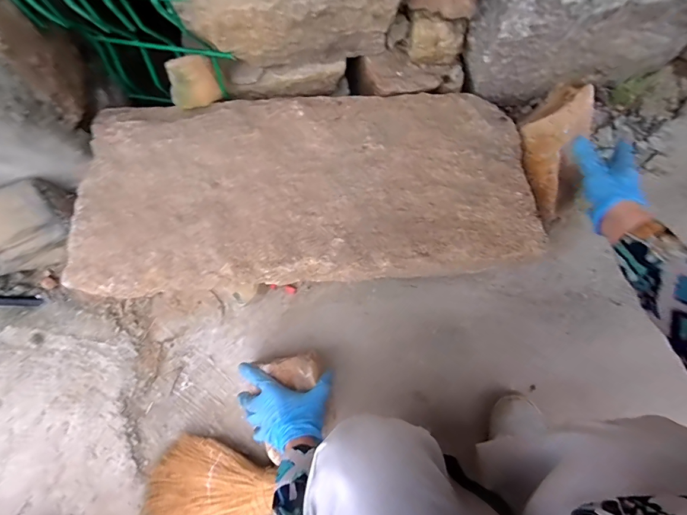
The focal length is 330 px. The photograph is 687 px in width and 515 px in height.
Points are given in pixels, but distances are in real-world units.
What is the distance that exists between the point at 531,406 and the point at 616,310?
205mm

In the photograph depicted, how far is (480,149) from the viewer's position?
505 mm

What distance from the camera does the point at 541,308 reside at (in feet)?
1.823

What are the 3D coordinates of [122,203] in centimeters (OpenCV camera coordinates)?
(-31.1, -7.7, 47.1)

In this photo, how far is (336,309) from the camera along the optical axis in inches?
23.95

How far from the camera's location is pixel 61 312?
2.120 ft

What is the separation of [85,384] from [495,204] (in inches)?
31.20

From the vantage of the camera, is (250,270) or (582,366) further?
(582,366)

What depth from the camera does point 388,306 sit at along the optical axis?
603 millimetres

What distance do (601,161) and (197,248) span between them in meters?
0.534

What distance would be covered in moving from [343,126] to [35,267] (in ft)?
2.164

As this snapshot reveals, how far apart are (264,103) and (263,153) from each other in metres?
0.086

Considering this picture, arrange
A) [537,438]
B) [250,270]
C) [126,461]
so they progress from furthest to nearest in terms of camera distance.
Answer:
[126,461] > [537,438] > [250,270]

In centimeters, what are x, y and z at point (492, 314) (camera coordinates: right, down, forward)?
(25.0, 9.5, 56.3)

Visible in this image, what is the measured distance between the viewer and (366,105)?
51.4 centimetres

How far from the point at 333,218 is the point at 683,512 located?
1.282 ft

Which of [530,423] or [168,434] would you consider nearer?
[530,423]

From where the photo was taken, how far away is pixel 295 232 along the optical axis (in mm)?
457

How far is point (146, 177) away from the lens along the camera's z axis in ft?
1.578

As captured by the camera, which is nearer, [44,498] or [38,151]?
[38,151]

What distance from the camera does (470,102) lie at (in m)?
0.526

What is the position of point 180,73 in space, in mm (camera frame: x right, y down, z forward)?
(-224, -251, 458)

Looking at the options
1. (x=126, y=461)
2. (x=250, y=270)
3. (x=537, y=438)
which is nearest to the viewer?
(x=250, y=270)
